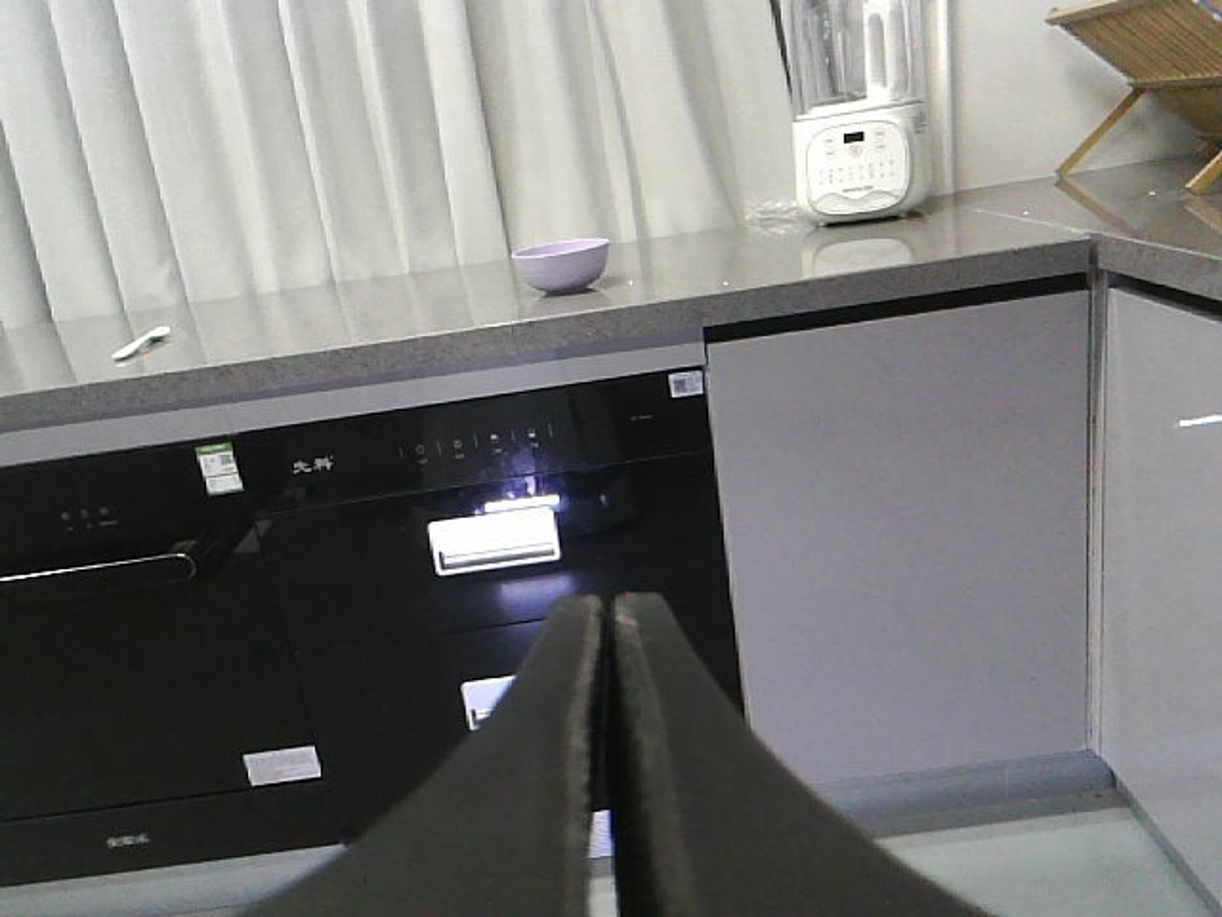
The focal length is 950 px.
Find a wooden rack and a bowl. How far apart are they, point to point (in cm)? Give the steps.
Wooden rack: pixel (1146, 60), depth: about 144.9 cm
Bowl: pixel (560, 264), depth: about 126.3 cm
Difference in the image plane: about 93.8 cm
Depth difference = 144.9 - 126.3 = 18.6 cm
Distance = sqrt(difference in the image plane^2 + depth difference^2) = sqrt(93.8^2 + 18.6^2) = 95.6 cm
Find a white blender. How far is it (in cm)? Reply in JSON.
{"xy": [862, 113], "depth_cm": 141.0}
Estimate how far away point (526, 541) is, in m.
1.231
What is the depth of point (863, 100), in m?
1.436
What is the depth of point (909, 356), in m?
1.162
